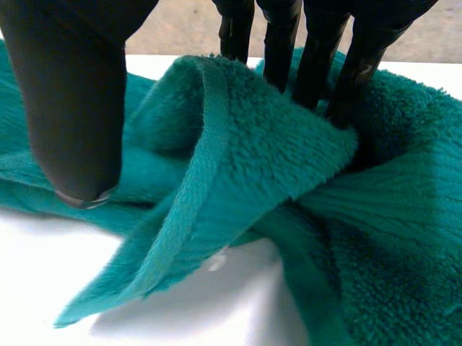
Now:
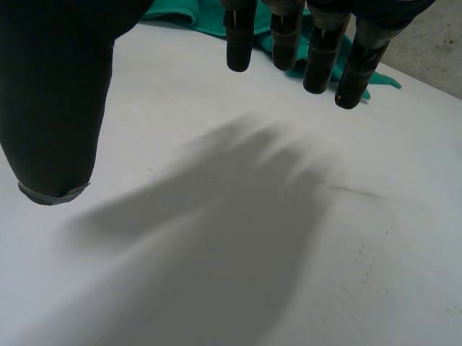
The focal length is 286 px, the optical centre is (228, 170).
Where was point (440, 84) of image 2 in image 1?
[403, 56]
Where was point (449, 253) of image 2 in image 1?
out of view
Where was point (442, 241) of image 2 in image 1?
out of view
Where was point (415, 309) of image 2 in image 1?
out of view
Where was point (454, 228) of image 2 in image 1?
out of view
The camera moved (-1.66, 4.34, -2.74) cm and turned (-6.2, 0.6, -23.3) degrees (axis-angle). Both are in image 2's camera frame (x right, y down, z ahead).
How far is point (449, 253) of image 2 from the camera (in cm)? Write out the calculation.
Same point in image 1: out of view, so can't triangulate
Estimated depth ≈ 17.5 cm
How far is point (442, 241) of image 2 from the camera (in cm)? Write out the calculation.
Same point in image 1: out of view, so can't triangulate
Estimated depth ≈ 18.3 cm
